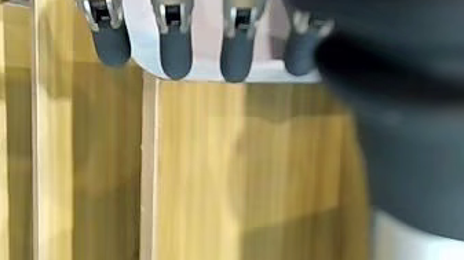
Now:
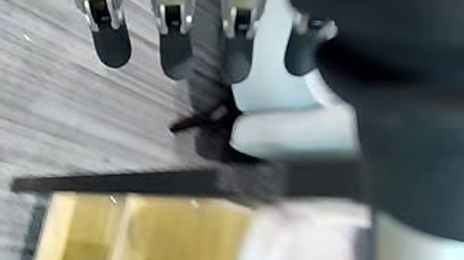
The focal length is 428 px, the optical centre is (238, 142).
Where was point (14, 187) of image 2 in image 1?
out of view
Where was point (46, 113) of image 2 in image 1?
out of view
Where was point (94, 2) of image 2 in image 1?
on the gripper
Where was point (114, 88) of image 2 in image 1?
out of view
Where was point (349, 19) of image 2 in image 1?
on the gripper
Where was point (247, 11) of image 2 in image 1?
on the gripper
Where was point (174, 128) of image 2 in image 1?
out of view
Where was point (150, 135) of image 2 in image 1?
out of view
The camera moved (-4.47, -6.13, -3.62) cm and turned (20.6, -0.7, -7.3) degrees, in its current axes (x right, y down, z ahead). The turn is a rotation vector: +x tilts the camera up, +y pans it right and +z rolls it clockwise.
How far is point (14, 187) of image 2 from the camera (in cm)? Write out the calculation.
Match in image 1: out of view, so can't triangulate
Depth ≈ 61.8 cm
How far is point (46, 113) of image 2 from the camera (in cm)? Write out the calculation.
Match in image 1: out of view, so can't triangulate
Depth ≈ 65.5 cm
